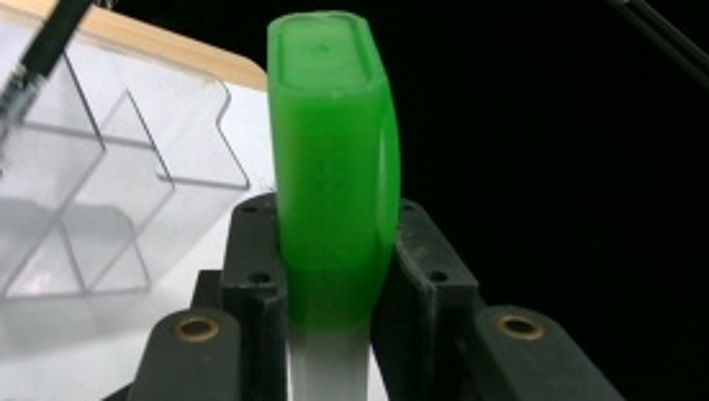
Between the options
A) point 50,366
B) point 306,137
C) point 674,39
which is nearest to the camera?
point 306,137

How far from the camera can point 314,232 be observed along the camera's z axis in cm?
8.5

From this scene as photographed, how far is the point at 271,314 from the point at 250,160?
1.288 feet

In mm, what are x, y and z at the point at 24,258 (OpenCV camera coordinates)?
(-129, 23, 202)

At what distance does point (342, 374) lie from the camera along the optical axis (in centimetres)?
9.9

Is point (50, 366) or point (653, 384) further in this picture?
point (653, 384)

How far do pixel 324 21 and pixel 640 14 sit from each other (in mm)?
1125

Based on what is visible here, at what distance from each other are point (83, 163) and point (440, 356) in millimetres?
146

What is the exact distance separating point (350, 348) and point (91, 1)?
0.553 ft

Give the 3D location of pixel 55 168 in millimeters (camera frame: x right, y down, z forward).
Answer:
(-99, -11, 173)

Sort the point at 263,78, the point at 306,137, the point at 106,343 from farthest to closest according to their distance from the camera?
the point at 263,78
the point at 106,343
the point at 306,137

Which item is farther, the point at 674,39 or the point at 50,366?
the point at 674,39

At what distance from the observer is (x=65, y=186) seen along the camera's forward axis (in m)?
0.182

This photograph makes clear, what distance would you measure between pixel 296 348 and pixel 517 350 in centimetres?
4.0

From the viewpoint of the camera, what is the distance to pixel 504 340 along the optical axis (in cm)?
7.2

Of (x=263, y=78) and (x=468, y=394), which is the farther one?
(x=263, y=78)

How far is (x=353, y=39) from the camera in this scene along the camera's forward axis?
0.291ft

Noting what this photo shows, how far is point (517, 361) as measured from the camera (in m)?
0.068

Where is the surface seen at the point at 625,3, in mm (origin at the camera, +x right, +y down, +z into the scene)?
(476, -350, 1063)

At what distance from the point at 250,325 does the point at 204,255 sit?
0.890ft

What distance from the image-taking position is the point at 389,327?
0.299ft

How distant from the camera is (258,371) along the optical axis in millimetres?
79

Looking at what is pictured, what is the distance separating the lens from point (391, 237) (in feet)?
0.297
